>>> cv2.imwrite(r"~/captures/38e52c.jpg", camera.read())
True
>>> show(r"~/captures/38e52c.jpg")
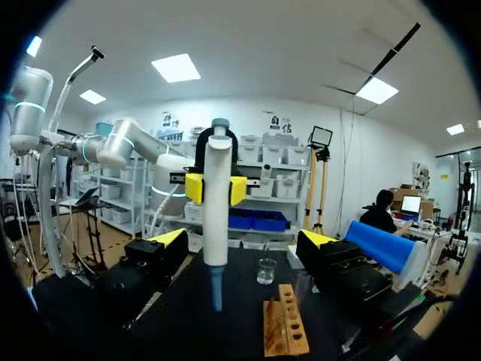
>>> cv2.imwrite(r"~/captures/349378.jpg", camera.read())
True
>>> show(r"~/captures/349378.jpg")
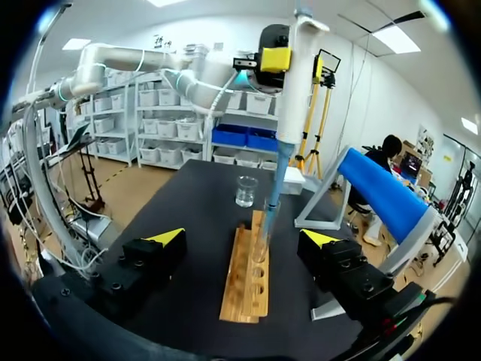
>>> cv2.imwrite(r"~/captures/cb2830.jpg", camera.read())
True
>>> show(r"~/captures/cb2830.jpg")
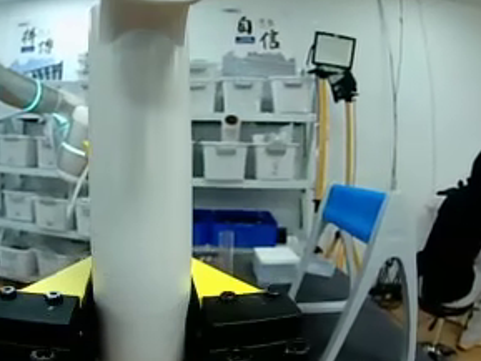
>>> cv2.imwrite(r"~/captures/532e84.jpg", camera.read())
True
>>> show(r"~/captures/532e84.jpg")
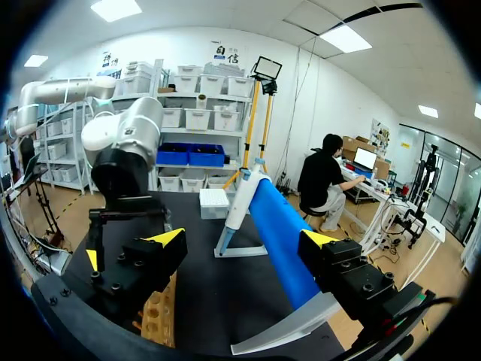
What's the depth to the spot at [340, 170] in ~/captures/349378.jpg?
0.34m
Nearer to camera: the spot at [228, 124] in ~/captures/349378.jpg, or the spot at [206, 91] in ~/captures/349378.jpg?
the spot at [206, 91] in ~/captures/349378.jpg
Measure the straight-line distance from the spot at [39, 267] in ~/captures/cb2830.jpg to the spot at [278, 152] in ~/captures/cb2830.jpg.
1.86m
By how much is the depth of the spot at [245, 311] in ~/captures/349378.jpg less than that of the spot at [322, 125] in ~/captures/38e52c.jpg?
2.29m
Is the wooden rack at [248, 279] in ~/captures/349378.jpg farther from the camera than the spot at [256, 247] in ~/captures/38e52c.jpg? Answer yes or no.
no
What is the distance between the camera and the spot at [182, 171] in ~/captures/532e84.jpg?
2.10m
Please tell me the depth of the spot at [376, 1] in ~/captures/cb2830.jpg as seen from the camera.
2.75m
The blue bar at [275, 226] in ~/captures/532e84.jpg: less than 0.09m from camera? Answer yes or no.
no
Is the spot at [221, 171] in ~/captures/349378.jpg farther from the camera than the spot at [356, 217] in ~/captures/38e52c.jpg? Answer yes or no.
no
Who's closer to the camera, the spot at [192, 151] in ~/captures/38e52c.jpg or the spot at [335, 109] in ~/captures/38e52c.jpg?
the spot at [192, 151] in ~/captures/38e52c.jpg
